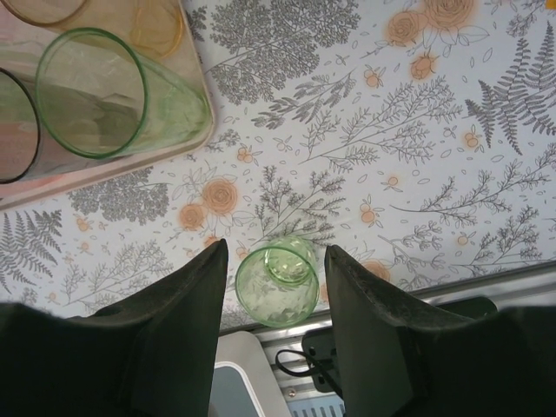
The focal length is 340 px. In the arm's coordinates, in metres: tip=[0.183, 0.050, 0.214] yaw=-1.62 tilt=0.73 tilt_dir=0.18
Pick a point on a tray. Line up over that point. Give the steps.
Tray: at (16, 195)
Spot straight below the gripper: (319, 193)
Gap right in the image ≈ -0.368 m
Gap up in the image ≈ -0.010 m
Image right, in the arm's axes = (cos(yaw), sin(yaw)) = (cos(-1.62), sin(-1.62)) = (-0.049, -0.999)
Image up, in the arm's axes = (-sin(yaw), cos(yaw)) = (0.999, -0.049)
Move = gap right × image right + gap up × image up = -0.368 × (-0.049, -0.999) + (-0.010) × (0.999, -0.049) = (0.008, 0.368) m
New position = tip + move = (0.183, 0.050) + (0.008, 0.368) = (0.191, 0.418) m
Length of the move = √(0.008² + 0.368²) = 0.368 m
Lined up to begin with (within 0.02 m)? 0.368 ≥ 0.02, so no
